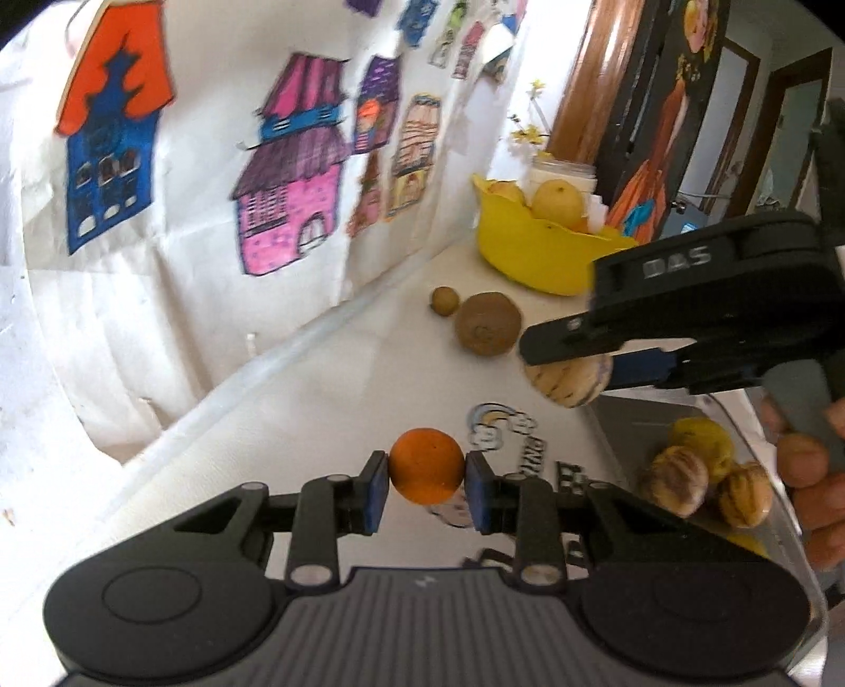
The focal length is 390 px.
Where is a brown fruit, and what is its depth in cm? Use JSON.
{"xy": [488, 321], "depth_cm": 29.8}
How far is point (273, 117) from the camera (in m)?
0.135
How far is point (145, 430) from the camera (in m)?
0.114
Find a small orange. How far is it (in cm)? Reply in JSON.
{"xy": [426, 461], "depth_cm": 13.2}
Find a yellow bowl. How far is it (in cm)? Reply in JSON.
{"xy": [544, 256], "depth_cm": 41.1}
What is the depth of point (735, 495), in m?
0.211
